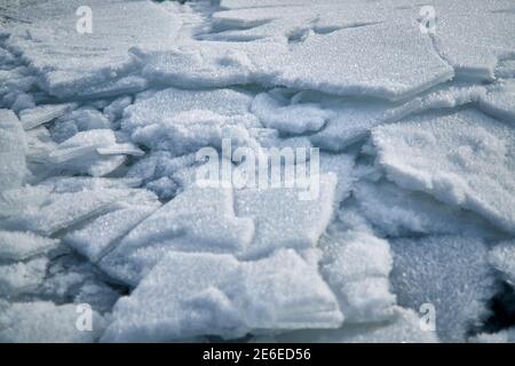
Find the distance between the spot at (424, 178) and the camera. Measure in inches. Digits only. 49.7
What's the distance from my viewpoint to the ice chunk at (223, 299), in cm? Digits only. 108.9
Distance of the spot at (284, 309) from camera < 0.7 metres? nope
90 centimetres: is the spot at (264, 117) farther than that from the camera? yep
